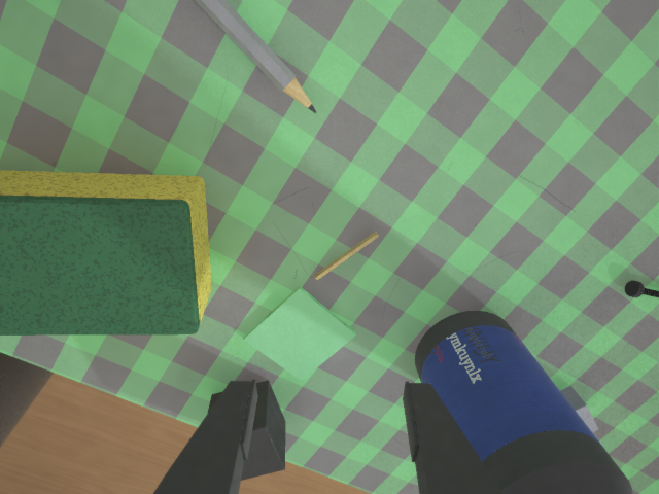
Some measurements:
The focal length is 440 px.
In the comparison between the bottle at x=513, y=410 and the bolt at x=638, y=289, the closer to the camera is the bottle.
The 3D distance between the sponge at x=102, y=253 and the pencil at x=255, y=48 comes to 10 cm.
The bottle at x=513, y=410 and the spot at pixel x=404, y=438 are 13 cm apart.
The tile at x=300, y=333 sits 25 cm from the camera.
